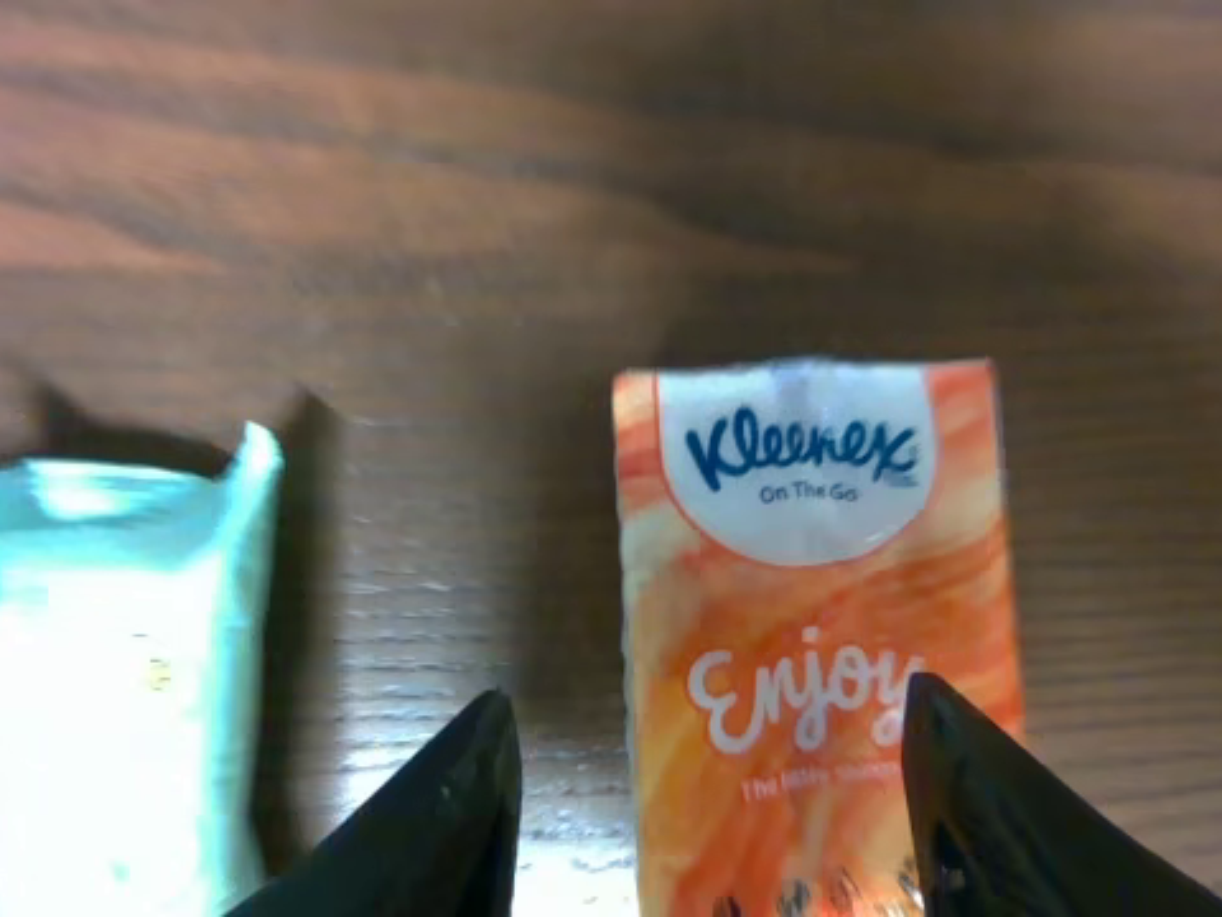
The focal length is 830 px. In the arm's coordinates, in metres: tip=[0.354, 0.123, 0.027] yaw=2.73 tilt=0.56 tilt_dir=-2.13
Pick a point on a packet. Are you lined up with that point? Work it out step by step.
Packet: pixel (75, 569)
Spot straight below the gripper: (672, 705)
Offset right in the image ≈ -0.075 m
Offset up in the image ≈ 0.021 m
Image right, in the arm's axes = (cos(yaw), sin(yaw)) = (cos(2.73), sin(2.73)) = (-0.916, 0.400)
Image up, in the arm's axes = (-sin(yaw), cos(yaw)) = (-0.400, -0.916)
Move = offset right * image right + offset up * image up = -0.075 * (-0.916, 0.400) + 0.021 * (-0.400, -0.916) = (0.060, -0.049) m
New position = tip + move = (0.354, 0.123) + (0.060, -0.049) = (0.414, 0.074) m
Length of the move = sqrt(0.060^2 + (-0.049)^2) = 0.077 m
Lined up (within 0.02 m)? 0.077 >= 0.02, so no
